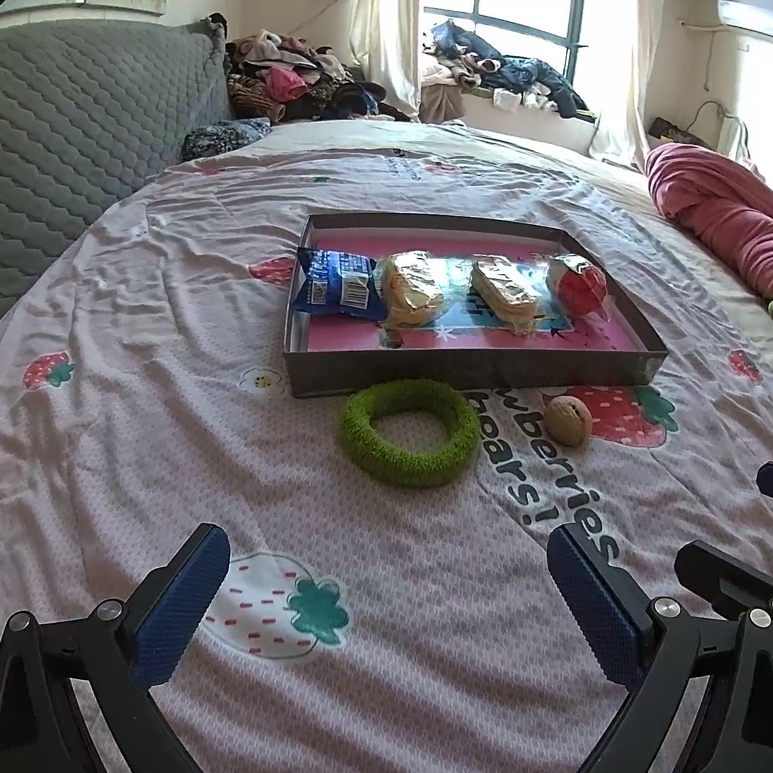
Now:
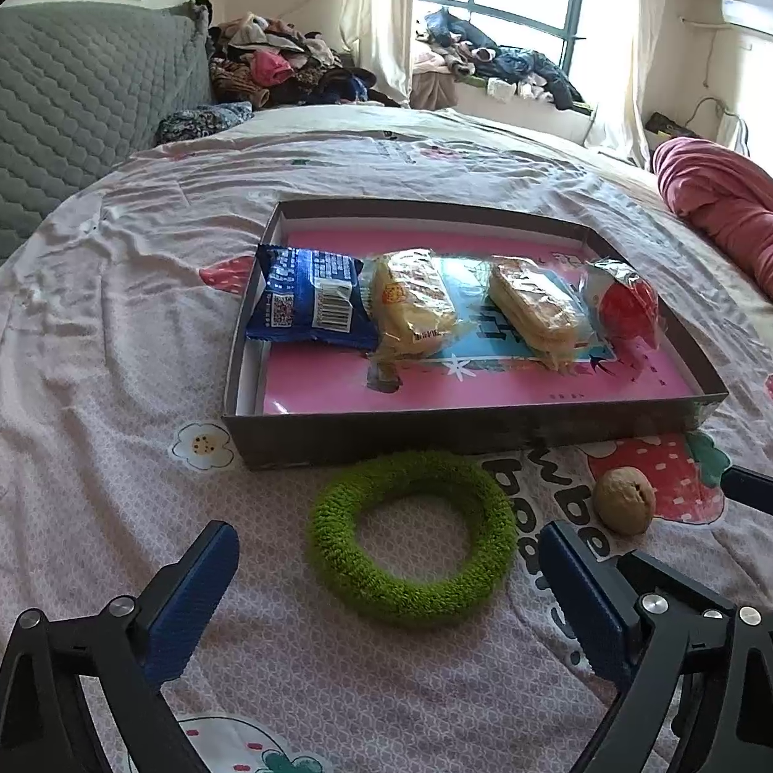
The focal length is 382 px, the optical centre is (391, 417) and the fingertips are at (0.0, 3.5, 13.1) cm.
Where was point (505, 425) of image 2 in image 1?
[474, 364]
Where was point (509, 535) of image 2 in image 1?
[473, 428]
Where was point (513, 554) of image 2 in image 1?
[479, 446]
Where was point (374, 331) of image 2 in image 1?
[384, 307]
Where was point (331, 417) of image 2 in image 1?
[354, 353]
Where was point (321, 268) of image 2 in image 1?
[345, 265]
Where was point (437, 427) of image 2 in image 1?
[427, 369]
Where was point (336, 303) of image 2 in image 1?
[357, 288]
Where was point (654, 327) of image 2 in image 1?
[603, 304]
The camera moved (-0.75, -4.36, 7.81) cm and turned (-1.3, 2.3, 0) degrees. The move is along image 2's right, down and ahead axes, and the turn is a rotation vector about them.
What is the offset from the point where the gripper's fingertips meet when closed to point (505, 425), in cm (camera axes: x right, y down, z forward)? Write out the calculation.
In image 1: (474, 364)
Lens distortion: small
Without the rotation = (474, 364) rotated by (1.3, -2.3, 0) degrees = (458, 356)
Parallax in y = 356 − 425 = -69 px
Pixels from centre = 356 − 417 = -61 px
Depth = (focal length × move down − pixels from centre × move ahead) / parallax = (382 × (-4.36) − (-61) × 7.81) / (-69) = (-1665.52 − (-476.41)) / (-69) = -1189.11 / (-69) = 17.2 cm
Right of the camera ≈ 5.3 cm
Down from the camera ≈ 0.4 cm
Offset = (right, down, depth) − fingertips = (5.3, 0.4, 17.2) − (0.0, 3.5, 13.1) = (5.3, -3.1, 4.1) cm
Between the fingers? no
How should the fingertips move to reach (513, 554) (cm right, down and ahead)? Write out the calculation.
In image 1: (479, 446)
Lens distortion: too large to triangulate
Depth ≈ 13.4 cm
Right of the camera ≈ 4.7 cm
Down from the camera ≈ 5.2 cm
Offset = (right, down, depth) − fingertips = (4.7, 5.2, 13.4) − (0.0, 3.5, 13.1) = (4.7, 1.7, 0.3) cm
Between the fingers? maybe
